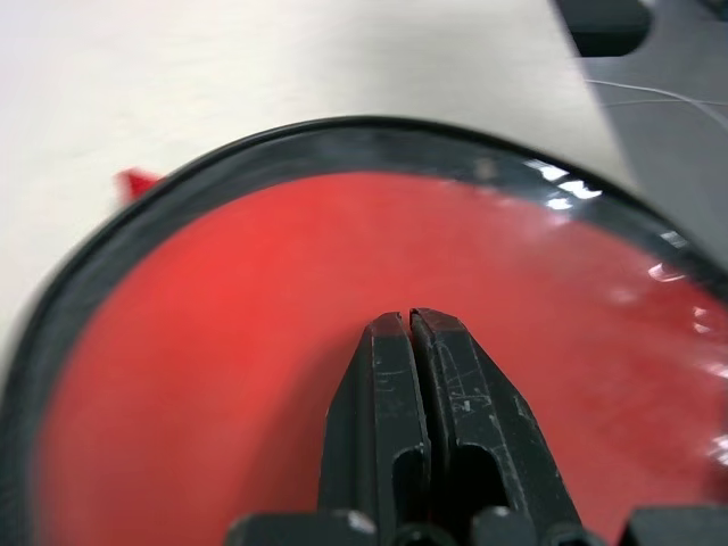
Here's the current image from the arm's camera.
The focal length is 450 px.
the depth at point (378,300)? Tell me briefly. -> Point (378,300) lies at roughly 11.4 centimeters from the camera.
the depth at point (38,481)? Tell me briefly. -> Point (38,481) lies at roughly 8.0 centimeters from the camera.
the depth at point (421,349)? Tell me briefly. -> Point (421,349) lies at roughly 7.9 centimeters from the camera.
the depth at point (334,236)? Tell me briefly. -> Point (334,236) lies at roughly 12.7 centimeters from the camera.
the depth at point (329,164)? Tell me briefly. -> Point (329,164) lies at roughly 14.4 centimeters from the camera.
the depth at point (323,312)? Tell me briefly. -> Point (323,312) lies at roughly 11.0 centimeters from the camera.
